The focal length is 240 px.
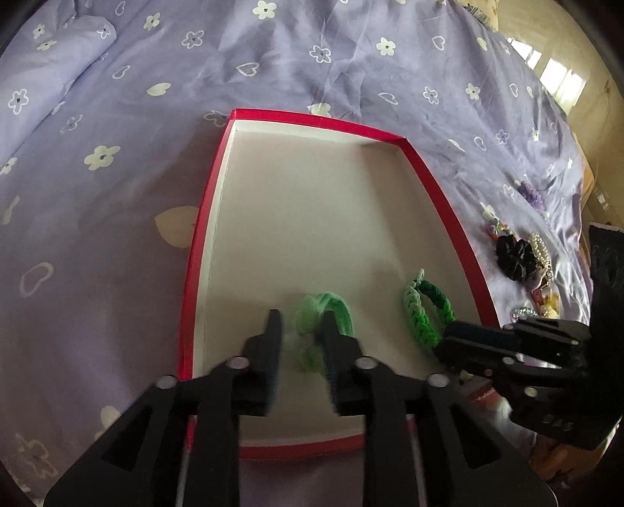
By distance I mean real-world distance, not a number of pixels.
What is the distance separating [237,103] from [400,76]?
338 millimetres

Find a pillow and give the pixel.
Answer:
[43, 78]

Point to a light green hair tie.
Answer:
[332, 308]

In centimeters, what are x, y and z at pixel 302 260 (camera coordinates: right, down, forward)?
(0.1, 0.3, 16.5)

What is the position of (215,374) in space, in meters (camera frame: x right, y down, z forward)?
(-0.029, 0.040, 0.070)

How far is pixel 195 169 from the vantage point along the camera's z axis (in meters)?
0.188

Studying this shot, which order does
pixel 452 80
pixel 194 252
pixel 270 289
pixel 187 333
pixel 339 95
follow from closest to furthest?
pixel 187 333 → pixel 194 252 → pixel 270 289 → pixel 339 95 → pixel 452 80

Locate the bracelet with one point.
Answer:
(423, 316)

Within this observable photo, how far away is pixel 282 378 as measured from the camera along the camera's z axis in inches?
4.75

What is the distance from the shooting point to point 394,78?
0.351m

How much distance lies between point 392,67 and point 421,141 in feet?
0.672

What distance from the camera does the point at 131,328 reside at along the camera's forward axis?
0.364 feet

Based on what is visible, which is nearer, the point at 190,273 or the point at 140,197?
the point at 190,273

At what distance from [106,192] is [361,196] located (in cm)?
23.4

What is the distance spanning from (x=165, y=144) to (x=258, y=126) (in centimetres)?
10.2

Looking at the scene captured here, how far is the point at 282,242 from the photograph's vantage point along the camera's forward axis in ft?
0.556

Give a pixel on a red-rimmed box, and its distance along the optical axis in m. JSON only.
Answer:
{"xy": [202, 249], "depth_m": 0.137}

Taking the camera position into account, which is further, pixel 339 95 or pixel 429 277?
pixel 339 95

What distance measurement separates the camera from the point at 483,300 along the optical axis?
0.152 m

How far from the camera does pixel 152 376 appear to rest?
0.100 m

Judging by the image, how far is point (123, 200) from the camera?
0.156m
